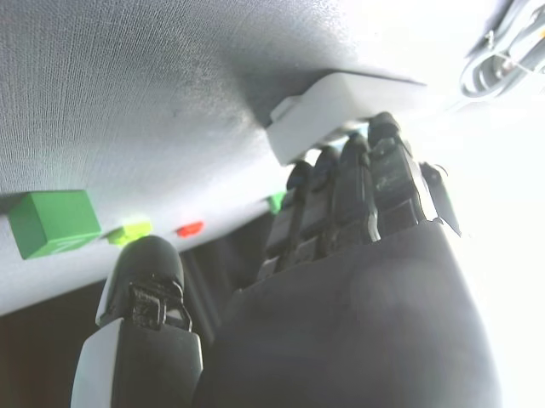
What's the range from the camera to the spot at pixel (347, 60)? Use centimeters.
Close to 16.2 cm.
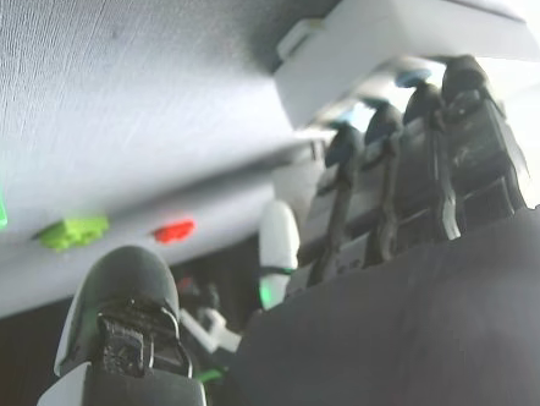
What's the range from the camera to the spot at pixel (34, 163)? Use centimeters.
Close to 20.7 cm.
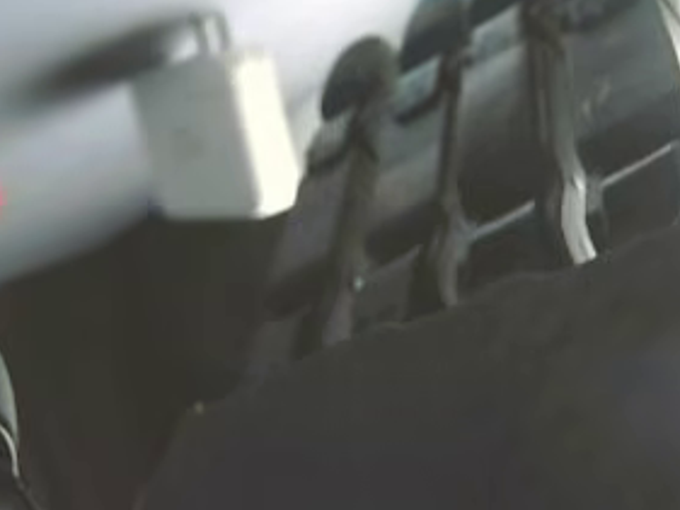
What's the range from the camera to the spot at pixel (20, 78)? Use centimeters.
Close to 33.1 cm.
